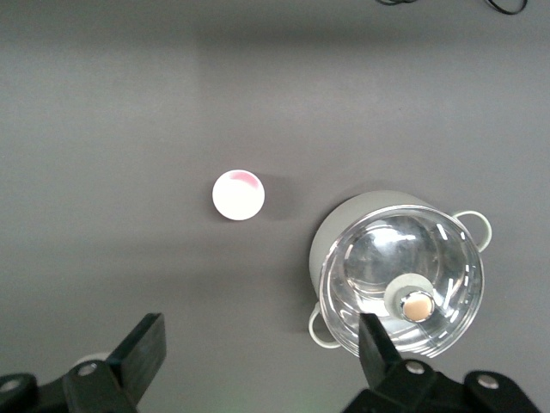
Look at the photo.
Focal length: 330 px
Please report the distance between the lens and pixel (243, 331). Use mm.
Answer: Its depth is about 635 millimetres.
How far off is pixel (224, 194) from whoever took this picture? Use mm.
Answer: Maybe 510 millimetres.
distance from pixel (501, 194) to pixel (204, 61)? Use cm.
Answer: Looks like 56.4 centimetres.
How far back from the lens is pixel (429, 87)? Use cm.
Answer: I'd estimate 55.4 centimetres.
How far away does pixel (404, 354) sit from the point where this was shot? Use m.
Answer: I'd estimate 0.505 metres.
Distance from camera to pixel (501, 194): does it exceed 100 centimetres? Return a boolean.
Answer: false
